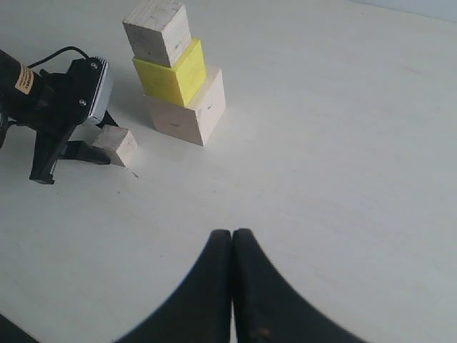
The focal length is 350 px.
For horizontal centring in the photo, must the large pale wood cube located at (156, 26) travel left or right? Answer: right
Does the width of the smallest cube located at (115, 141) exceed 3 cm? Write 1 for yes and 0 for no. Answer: 1
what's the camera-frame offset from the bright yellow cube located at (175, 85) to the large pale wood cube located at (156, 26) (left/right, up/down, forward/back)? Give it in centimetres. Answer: left by 1.1 cm, up by 4.8 cm, back by 5.6 cm
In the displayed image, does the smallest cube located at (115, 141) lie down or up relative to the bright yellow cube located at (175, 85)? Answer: down
